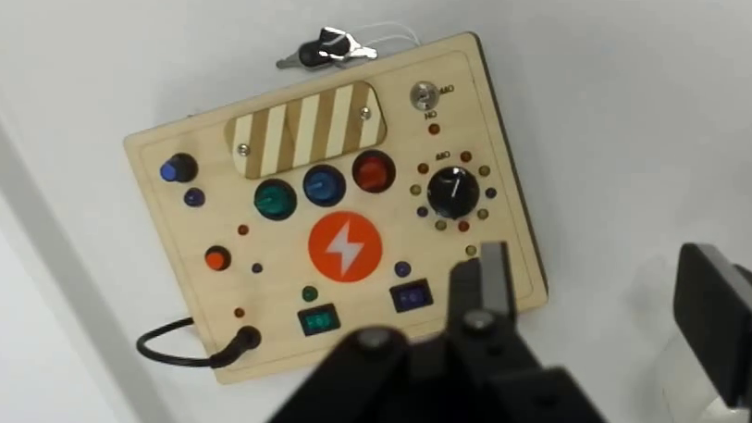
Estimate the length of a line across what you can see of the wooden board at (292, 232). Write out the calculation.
Actual size ≈ 19.5 cm
Edge pixels: (173, 269), (513, 166)
Apparent size = sqrt((513 - 173)^2 + (269 - 166)^2) = 355 px
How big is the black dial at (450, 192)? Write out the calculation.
Actual size ≈ 2.6 cm
Edge pixels: (427, 192), (479, 192)
Apparent size = 479 - 427 = 52 px
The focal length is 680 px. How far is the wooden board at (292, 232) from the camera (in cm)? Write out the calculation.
Depth = focal length * actual size / apparent size = 680 * 19.5 / 355 = 37.4 cm
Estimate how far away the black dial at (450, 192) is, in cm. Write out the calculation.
Depth = focal length * actual size / apparent size = 680 * 2.6 / 52 = 34.0 cm
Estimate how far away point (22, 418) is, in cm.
43.6
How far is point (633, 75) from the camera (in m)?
0.362
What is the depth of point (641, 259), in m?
0.386
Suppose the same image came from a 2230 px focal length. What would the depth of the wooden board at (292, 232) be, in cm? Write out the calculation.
Depth = focal length * actual size / apparent size = 2230 * 19.5 / 355 = 122.5 cm
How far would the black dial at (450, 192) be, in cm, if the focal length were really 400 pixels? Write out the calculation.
Depth = focal length * actual size / apparent size = 400 * 2.6 / 52 = 20.0 cm
